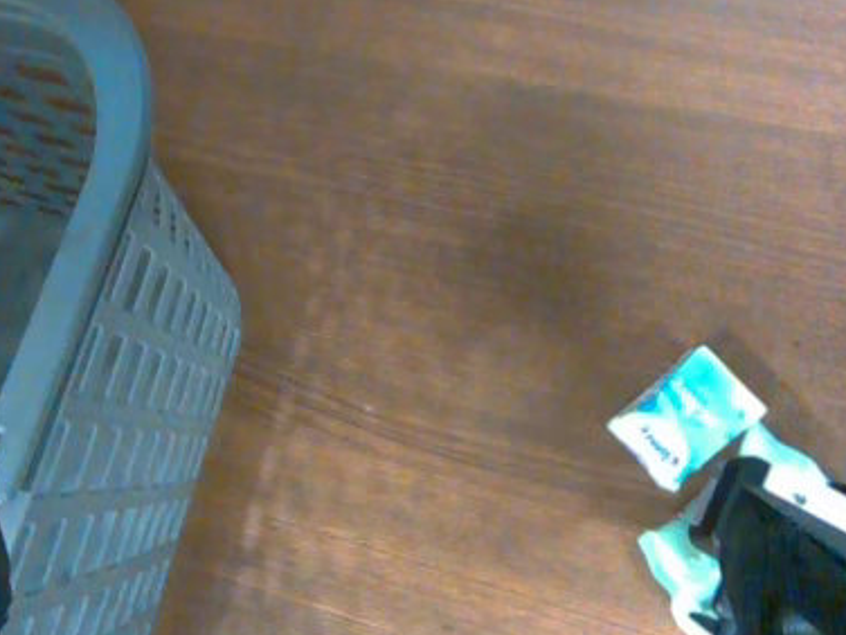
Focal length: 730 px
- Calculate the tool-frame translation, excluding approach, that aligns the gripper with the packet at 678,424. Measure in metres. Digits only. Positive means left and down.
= (-0.178, 0.188)
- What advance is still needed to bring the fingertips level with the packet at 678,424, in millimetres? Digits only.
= 268
